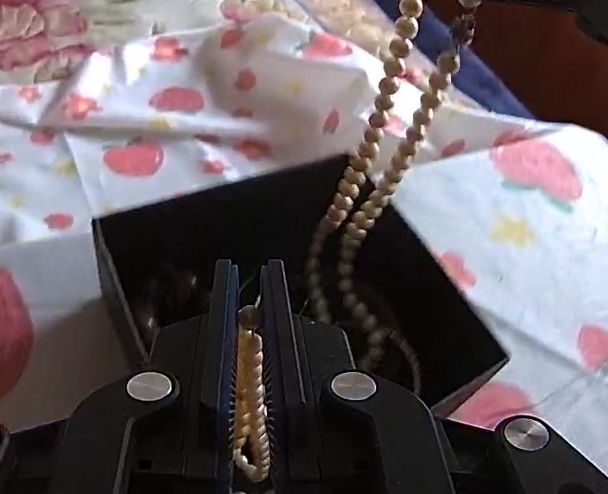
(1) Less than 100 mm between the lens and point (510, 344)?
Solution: No
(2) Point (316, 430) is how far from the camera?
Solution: Roughly 80 mm
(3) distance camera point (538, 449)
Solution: Roughly 71 mm
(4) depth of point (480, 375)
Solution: Roughly 219 mm
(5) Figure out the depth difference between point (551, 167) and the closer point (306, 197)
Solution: Roughly 121 mm
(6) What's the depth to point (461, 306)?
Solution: Roughly 225 mm
